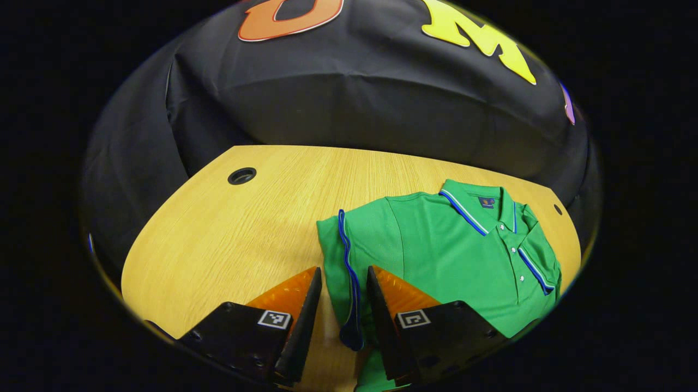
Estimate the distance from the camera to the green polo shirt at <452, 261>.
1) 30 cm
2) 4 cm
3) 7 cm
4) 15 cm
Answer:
4) 15 cm
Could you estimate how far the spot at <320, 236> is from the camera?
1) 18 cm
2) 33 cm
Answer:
1) 18 cm
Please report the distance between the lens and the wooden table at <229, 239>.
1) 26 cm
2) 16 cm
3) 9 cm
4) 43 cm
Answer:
2) 16 cm
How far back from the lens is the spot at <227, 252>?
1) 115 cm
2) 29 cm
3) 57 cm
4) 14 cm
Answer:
4) 14 cm
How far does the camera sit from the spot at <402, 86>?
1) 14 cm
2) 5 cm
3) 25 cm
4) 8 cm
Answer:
3) 25 cm
